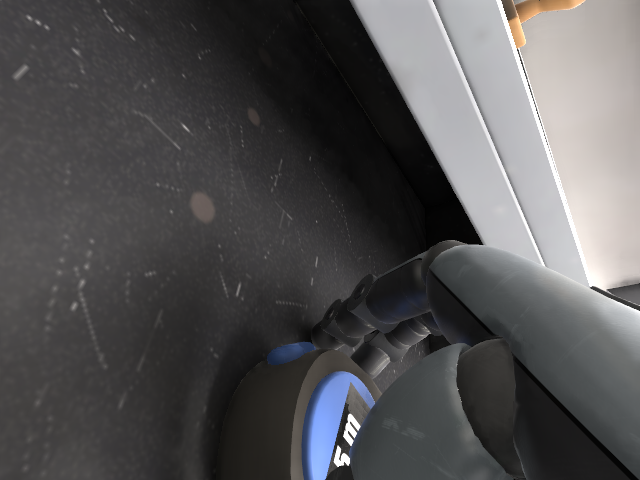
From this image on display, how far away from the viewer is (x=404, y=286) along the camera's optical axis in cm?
14.6

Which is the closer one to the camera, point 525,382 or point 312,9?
point 525,382

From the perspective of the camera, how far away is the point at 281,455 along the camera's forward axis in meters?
0.13

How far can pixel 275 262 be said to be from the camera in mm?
204

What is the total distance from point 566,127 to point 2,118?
74.7 centimetres

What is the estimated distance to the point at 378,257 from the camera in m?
0.31

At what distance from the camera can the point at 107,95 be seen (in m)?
0.15

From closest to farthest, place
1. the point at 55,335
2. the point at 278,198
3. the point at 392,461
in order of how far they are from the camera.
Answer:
the point at 392,461, the point at 55,335, the point at 278,198

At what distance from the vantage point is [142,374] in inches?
5.22

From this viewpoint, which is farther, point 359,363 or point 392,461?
point 359,363

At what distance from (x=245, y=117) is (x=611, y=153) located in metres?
0.71

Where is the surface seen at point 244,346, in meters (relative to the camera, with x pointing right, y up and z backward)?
(-0.029, -0.041, -0.172)

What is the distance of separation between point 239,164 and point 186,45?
5.5 cm

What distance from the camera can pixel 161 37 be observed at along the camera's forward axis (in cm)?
17.9

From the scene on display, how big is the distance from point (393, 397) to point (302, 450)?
5.9 centimetres

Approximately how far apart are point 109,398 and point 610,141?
2.602 ft

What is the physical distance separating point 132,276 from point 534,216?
0.527 feet

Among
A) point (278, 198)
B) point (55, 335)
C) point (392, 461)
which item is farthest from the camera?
point (278, 198)

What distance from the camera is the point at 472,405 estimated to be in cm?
7.9

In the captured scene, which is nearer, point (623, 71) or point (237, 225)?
point (237, 225)

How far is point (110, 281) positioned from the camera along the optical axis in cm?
13.2

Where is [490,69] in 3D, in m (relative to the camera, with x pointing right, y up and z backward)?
(0.055, 0.055, -0.143)

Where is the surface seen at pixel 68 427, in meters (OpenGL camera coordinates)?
(-0.063, -0.047, -0.112)
